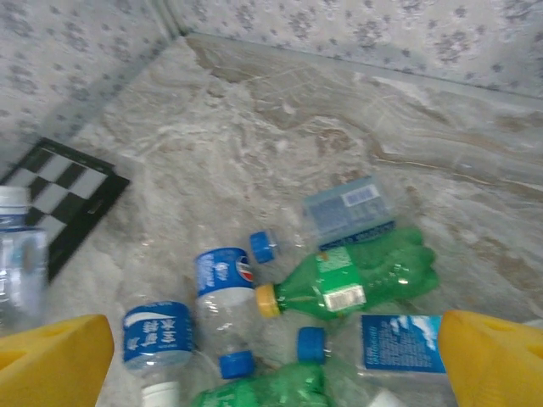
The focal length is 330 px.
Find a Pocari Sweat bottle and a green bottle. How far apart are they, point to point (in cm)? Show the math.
Pocari Sweat bottle: pixel (157, 322), depth ≈ 29.7 cm
Green bottle: pixel (338, 281), depth ≈ 27.7 cm
Offset across the image ≈ 16.4 cm
Depth offset = 29.7 − 27.7 = 2.0 cm
Distance = √(offset across the image² + depth offset²) = √(16.4² + 2.0²) = 16.5 cm
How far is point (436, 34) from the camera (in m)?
0.424
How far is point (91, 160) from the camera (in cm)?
46.7
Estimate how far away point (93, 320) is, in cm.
8.6
